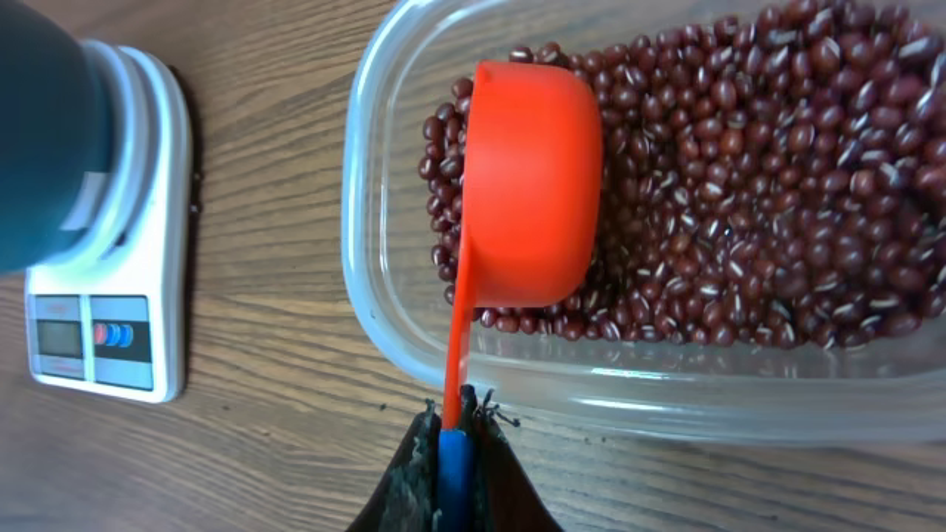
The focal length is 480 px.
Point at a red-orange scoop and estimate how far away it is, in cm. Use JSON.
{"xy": [534, 130], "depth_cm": 9.9}
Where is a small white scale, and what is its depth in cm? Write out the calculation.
Location: (107, 290)
Opposite edges: (102, 393), (115, 48)
Size in pixels = √((115 − 102)² + (393 − 48)²) = 345 px
Real size ≈ 20.8 cm
Depth = focal length × real size ÷ size in pixels = 480 × 20.8 ÷ 345 = 28.9 cm
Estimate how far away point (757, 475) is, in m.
0.149
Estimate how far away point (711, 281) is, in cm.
13.8
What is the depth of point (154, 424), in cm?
29.1
